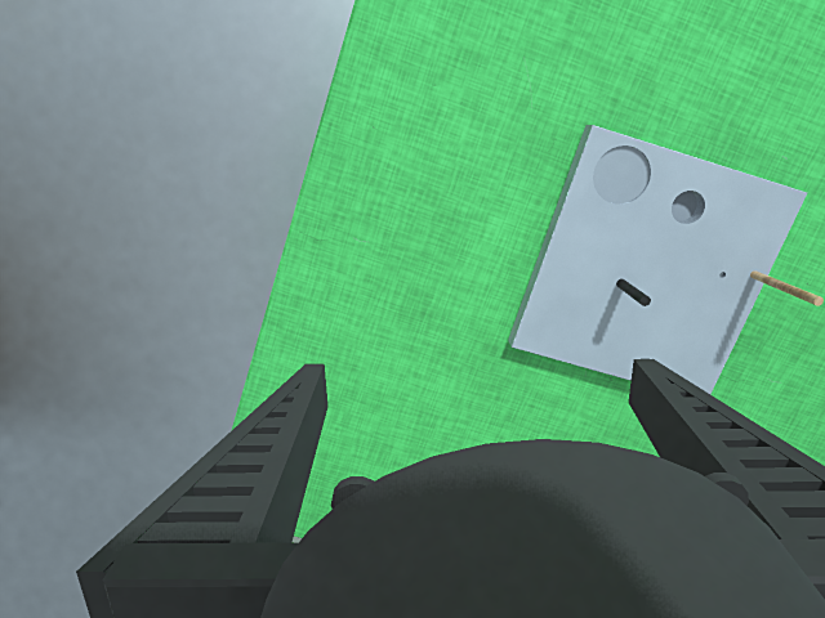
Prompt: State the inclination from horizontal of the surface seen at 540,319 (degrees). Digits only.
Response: 0

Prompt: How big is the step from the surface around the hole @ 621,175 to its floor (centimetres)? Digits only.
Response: 0.3

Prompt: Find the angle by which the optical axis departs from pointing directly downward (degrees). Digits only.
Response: 17

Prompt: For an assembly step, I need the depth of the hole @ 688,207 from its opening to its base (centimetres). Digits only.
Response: 1.2

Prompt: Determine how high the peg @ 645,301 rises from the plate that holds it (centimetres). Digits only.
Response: 4.6

